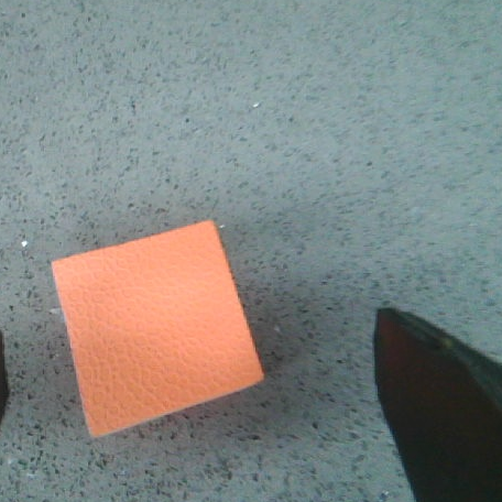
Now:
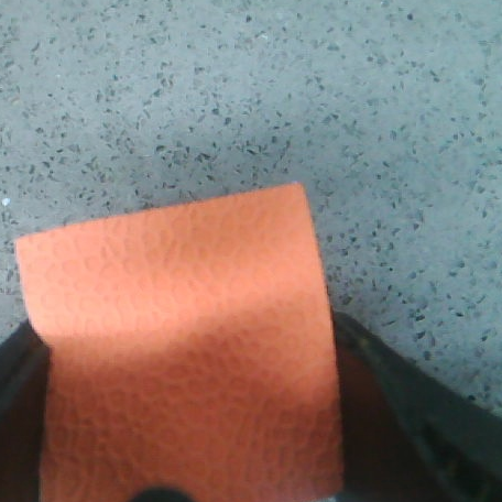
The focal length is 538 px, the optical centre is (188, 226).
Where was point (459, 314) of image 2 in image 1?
[329, 308]
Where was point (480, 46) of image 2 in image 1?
[335, 138]
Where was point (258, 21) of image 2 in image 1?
[193, 122]
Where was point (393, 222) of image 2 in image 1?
[286, 251]
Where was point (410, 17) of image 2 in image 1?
[290, 120]
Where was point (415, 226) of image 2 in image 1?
[299, 252]
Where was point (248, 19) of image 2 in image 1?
[187, 120]
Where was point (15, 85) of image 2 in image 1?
[28, 164]
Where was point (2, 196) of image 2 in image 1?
[22, 240]
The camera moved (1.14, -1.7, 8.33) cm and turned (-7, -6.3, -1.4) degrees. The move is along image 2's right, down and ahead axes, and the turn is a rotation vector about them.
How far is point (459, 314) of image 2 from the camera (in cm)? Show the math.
Match in image 1: (329, 308)
Lens distortion: small
Without the rotation = (329, 308) rotated by (7, 6.3, 1.4) degrees = (391, 248)
Parallax in x = 391 − 459 = -68 px
Pixels from centre = 391 − 188 = 203 px
Depth = (focal length × move right − pixels from centre × move ahead) ÷ parallax = (538 × 1.14 − 203 × 8.33) ÷ (-68) = (613.32 − 1690.99) ÷ (-68) = -1077.67 ÷ (-68) = 15.8 cm
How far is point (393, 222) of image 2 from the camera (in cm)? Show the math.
Match in image 1: (286, 251)
Lens distortion: small
Without the rotation = (286, 251) rotated by (7, 6.3, 1.4) degrees = (349, 188)
Parallax in x = 349 − 393 = -44 px
Pixels from centre = 349 − 188 = 161 px
Depth = (focal length × move right − pixels from centre × move ahead) ÷ parallax = (538 × 1.14 − 161 × 8.33) ÷ (-44) = (613.32 − 1341.13) ÷ (-44) = -727.81 ÷ (-44) = 16.5 cm
